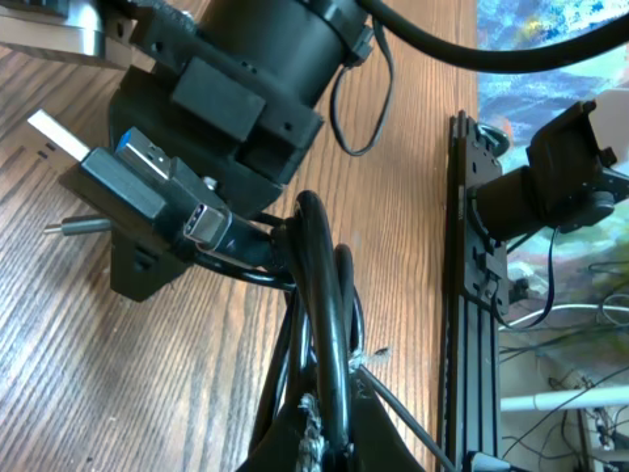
Of point (426, 362) and point (85, 346), the one nearer the lens is point (85, 346).
As the crow flies, point (426, 362) to point (620, 182) is 0.20 m.
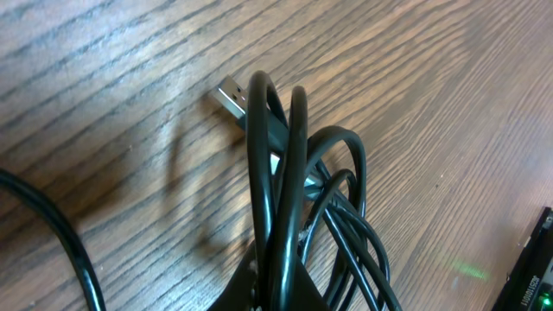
Of point (269, 209) and point (433, 208), the one nearer the lens is point (269, 209).
As the crow flies, point (180, 181) to point (93, 130) is 0.04 m.
